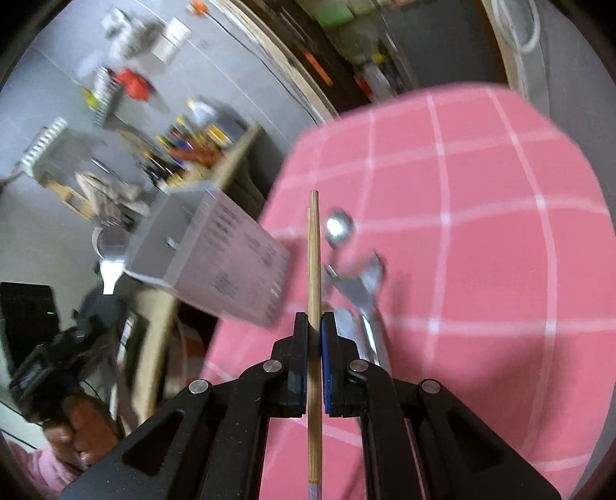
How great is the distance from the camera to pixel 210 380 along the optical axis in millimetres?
281

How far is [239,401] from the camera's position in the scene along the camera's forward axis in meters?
0.063

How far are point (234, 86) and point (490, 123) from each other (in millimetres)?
774

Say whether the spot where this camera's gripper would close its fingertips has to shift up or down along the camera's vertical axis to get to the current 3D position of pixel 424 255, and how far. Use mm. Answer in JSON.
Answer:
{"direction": "up", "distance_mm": 40}

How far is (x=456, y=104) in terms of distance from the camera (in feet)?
0.789

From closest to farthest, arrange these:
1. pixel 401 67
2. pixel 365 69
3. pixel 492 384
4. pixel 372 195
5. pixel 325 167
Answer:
pixel 492 384 < pixel 372 195 < pixel 325 167 < pixel 401 67 < pixel 365 69

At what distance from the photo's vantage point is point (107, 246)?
69.9 centimetres

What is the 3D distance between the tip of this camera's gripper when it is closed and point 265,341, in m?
0.158

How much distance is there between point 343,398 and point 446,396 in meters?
0.037

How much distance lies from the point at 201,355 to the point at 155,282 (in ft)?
1.796

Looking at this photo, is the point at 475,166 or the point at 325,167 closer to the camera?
the point at 475,166

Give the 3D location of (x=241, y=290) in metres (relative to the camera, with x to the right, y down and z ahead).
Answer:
(-0.070, 0.033, 0.239)

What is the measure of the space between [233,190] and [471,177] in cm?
88.4

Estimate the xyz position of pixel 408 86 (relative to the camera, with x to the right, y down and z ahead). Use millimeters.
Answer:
(626, -1087, 1091)

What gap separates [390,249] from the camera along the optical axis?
0.759 ft

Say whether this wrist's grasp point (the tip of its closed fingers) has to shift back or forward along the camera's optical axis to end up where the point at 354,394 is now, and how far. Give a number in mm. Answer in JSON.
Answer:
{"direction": "back", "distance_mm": 55}

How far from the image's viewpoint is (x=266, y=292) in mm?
267

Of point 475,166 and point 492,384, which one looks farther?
point 475,166

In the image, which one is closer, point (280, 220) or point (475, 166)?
point (475, 166)

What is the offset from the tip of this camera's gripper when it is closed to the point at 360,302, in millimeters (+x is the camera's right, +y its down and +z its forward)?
(45, 2, 77)

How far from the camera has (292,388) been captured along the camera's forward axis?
0.074m

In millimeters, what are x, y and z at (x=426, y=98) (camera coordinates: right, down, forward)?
(190, -261, 282)

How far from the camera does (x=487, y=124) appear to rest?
0.658 ft

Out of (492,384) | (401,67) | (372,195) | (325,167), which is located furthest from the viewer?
(401,67)

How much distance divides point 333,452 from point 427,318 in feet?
0.466

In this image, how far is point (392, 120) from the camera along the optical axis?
0.308 metres

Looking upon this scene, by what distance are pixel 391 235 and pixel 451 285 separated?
0.284ft
